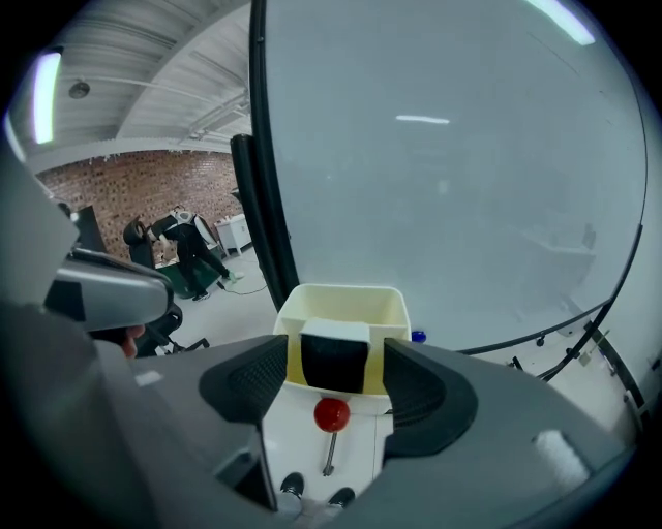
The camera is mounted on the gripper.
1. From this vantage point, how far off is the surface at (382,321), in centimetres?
16.5
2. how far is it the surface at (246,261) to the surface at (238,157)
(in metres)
3.029
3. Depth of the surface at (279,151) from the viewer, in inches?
4.5
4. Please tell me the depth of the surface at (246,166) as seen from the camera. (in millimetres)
117
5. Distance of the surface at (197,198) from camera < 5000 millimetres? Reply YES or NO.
YES
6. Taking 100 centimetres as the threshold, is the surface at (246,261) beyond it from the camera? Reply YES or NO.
YES
